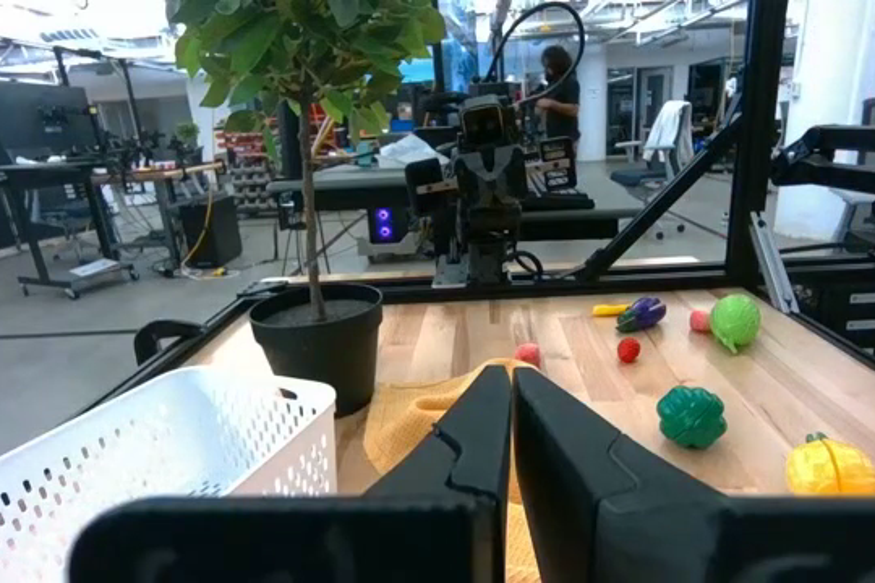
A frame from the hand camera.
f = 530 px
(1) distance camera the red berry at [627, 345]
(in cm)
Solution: 57.3 centimetres
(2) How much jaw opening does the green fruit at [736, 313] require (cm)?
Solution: 5.5 centimetres
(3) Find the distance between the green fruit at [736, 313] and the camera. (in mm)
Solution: 579 millimetres
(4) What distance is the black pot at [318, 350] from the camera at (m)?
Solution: 0.466 metres
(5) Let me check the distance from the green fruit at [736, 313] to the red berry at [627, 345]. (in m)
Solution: 0.128 metres
